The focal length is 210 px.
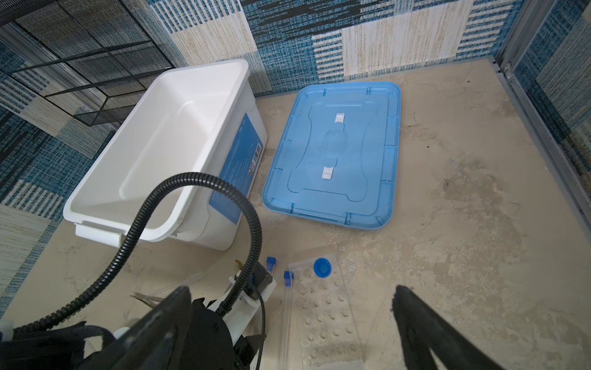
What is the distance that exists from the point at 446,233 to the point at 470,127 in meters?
0.207

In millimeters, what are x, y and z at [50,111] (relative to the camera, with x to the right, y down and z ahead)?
(-742, -204, 638)

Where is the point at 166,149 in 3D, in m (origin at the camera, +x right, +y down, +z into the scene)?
(-0.281, -0.068, 0.466)

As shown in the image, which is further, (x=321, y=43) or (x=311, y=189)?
(x=321, y=43)

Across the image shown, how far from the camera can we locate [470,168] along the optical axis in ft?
1.166

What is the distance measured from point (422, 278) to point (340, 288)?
0.119 metres

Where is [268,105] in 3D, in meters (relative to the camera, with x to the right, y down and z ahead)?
(-0.067, -0.199, 0.581)

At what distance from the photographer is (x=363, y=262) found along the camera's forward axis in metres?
0.332

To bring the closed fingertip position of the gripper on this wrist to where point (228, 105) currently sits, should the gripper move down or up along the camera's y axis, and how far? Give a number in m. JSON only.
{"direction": "up", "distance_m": 0.164}

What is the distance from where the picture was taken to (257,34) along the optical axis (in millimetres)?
509

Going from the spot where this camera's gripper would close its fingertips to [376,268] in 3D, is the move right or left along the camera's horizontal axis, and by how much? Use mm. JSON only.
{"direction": "right", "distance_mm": 131}

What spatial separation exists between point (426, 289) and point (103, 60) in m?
0.929

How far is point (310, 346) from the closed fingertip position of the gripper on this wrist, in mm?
269

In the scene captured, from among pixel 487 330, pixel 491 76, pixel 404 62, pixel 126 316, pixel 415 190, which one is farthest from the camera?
pixel 404 62

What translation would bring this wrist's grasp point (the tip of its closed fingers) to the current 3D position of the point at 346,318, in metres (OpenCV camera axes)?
(0.079, 0.134, 0.209)

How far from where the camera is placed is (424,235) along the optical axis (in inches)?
12.86

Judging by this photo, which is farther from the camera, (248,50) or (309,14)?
(248,50)

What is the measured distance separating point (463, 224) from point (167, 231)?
1.373 feet

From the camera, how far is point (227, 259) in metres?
0.398

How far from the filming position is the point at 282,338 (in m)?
0.314

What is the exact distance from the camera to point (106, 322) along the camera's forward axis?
0.405m

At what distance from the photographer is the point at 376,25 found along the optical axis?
1.518 ft

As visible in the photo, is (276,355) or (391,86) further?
(391,86)

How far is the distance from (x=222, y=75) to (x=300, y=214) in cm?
30.1

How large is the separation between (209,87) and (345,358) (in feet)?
1.684

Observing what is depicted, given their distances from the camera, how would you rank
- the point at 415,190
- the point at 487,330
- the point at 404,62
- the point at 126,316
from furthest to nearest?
the point at 404,62 > the point at 126,316 > the point at 415,190 > the point at 487,330

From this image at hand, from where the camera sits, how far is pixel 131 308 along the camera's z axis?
40.5 centimetres
